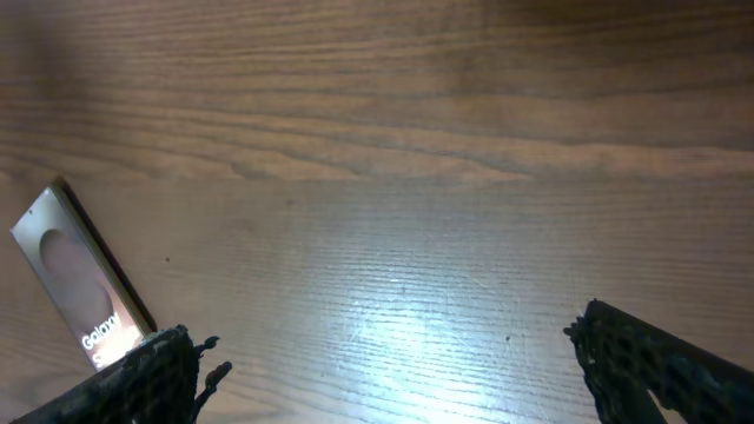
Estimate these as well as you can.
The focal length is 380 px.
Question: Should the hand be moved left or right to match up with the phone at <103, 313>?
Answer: left

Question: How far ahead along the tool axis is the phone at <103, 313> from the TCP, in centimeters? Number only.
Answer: 18.7

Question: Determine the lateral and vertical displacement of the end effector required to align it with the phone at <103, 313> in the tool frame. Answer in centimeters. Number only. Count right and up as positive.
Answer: (-23.5, -14.6)

